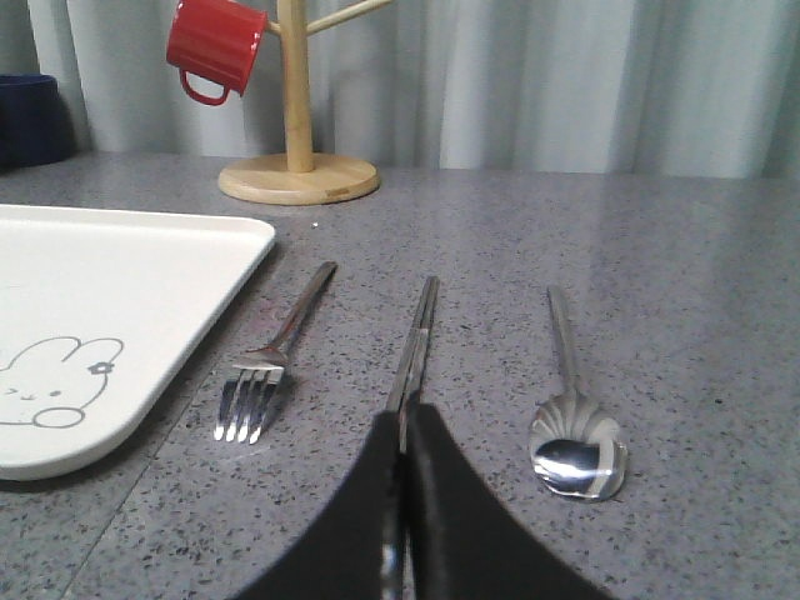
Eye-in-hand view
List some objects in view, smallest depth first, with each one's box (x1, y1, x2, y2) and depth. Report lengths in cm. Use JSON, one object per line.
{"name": "metal spoon", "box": [530, 286, 628, 501], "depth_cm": 24.0}
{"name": "metal fork", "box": [214, 261, 338, 444], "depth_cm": 26.4}
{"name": "white tray", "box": [0, 205, 275, 480], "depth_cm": 34.4}
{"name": "red mug", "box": [166, 0, 268, 106], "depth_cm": 48.0}
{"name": "wooden mug rack", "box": [219, 0, 392, 205], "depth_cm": 56.1}
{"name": "dark blue bowl", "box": [0, 74, 76, 168], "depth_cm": 60.8}

